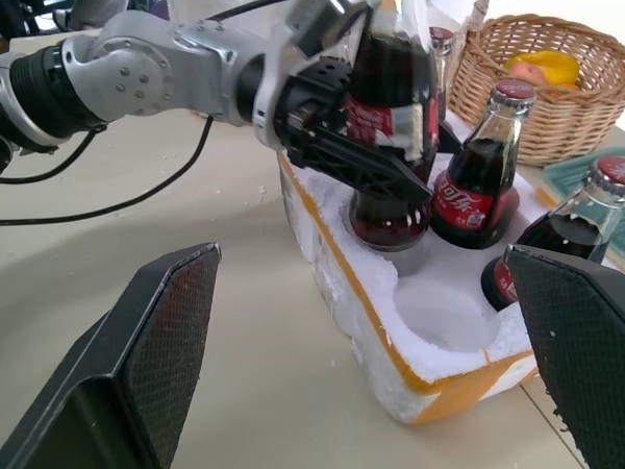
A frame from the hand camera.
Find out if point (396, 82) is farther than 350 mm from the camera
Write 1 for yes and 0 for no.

0

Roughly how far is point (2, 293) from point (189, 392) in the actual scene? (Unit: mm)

It's about 376 mm.

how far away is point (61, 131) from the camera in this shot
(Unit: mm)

Roughly 280 mm.

